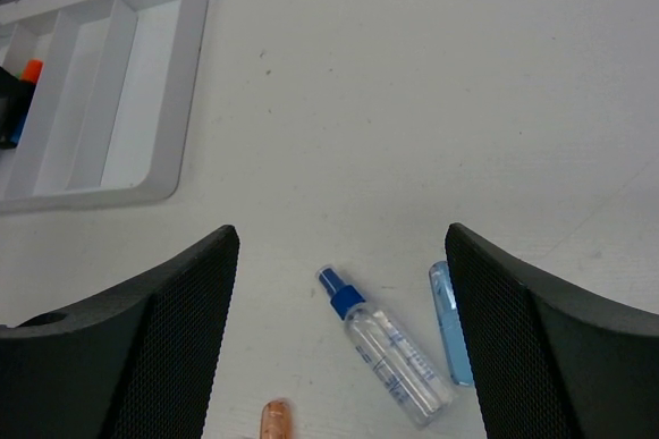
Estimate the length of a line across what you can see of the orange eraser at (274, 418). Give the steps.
True size ≈ 2.4 cm
Edges: (261, 418), (293, 418)
Size in the image = 293 - 261 = 32 px
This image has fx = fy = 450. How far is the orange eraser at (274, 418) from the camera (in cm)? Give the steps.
Distance from the camera = focal length · true size / size in the image = 450 · 2.4 / 32 = 33.8 cm
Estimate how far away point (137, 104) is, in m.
0.513
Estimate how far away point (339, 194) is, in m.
0.390
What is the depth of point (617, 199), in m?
0.315
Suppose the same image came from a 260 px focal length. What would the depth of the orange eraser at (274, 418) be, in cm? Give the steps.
Distance from the camera = focal length · true size / size in the image = 260 · 2.4 / 32 = 19.5 cm
